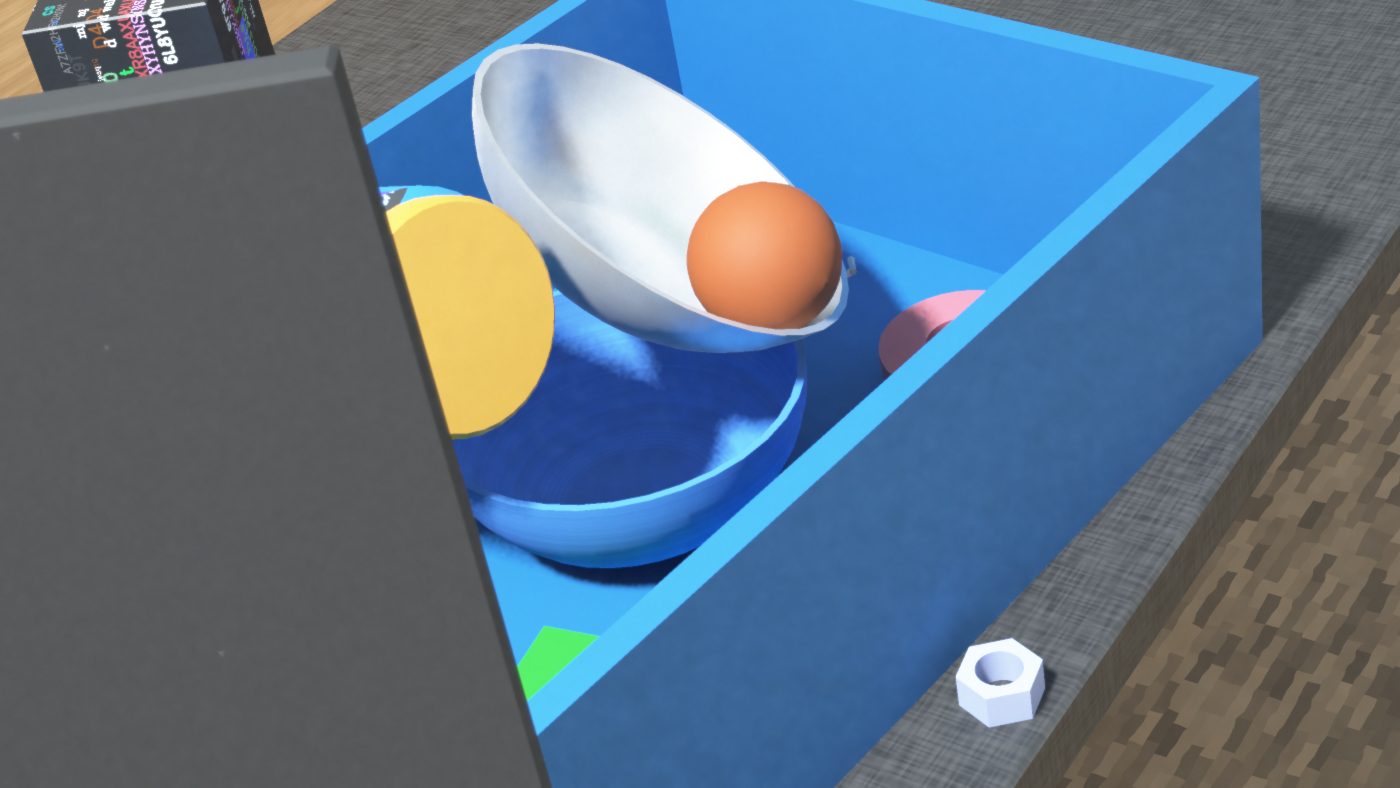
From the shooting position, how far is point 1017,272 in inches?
29.05

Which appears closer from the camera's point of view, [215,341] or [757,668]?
[215,341]

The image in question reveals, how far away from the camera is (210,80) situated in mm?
311

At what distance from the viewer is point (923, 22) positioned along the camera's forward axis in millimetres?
893

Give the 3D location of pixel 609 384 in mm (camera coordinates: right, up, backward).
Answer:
(-36, 4, -892)

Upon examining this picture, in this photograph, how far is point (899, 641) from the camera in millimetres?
734

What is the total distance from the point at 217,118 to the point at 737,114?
2.298 feet

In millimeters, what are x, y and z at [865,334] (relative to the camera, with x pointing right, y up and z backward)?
(69, 25, -925)

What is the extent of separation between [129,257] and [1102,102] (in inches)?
23.12

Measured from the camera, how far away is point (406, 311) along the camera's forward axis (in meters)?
0.335

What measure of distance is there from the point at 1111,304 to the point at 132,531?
48.6cm

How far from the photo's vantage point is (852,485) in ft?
2.242

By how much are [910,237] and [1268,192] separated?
157 millimetres

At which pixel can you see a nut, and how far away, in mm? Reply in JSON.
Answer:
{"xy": [1004, 697], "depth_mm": 732}

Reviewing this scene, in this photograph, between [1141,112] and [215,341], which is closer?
[215,341]

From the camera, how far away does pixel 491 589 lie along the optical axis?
372mm

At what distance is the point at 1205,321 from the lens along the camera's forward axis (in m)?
0.838

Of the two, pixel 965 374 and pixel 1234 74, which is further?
pixel 1234 74
